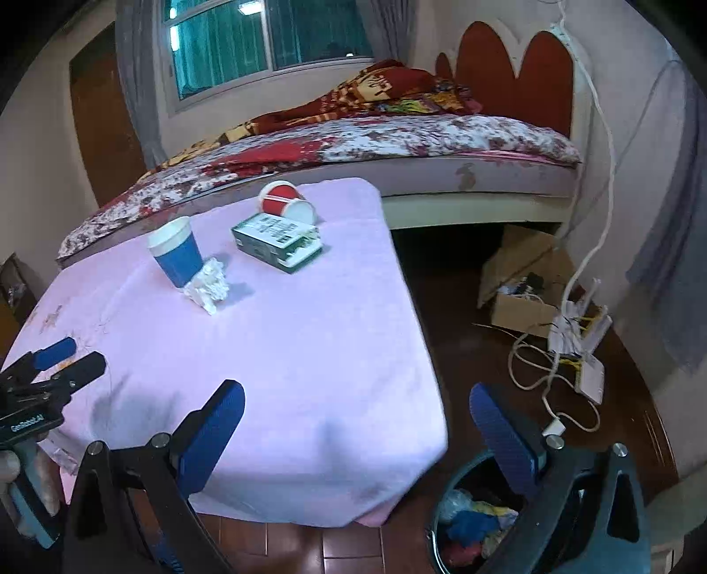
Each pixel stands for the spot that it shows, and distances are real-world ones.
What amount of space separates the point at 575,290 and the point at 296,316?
3.249 ft

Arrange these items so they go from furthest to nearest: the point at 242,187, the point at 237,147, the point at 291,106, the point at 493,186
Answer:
1. the point at 291,106
2. the point at 237,147
3. the point at 493,186
4. the point at 242,187

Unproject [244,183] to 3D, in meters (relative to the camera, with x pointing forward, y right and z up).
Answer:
(0.568, -0.270, 0.292)

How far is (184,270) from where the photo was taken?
0.297m

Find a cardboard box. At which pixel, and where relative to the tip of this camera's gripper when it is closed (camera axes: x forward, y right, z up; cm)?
(522, 283), offset (68.3, 57.2, 11.2)

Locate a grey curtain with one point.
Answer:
(676, 221)

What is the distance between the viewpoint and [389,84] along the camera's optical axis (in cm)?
100.2

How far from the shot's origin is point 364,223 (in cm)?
37.5

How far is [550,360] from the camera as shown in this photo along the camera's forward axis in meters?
0.632

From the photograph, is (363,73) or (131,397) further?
(363,73)

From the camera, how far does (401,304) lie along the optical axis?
0.247m

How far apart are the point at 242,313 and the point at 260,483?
0.555 ft

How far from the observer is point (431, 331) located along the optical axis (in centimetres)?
78.4

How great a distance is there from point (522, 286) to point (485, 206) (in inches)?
12.55

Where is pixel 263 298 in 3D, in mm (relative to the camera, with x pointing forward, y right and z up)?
(281, -100, 7)

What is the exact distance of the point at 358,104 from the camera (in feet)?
3.722

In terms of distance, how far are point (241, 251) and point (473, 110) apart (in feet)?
4.379

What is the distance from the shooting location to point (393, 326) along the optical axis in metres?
0.229

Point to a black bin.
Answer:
[469,526]

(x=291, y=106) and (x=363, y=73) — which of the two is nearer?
(x=363, y=73)
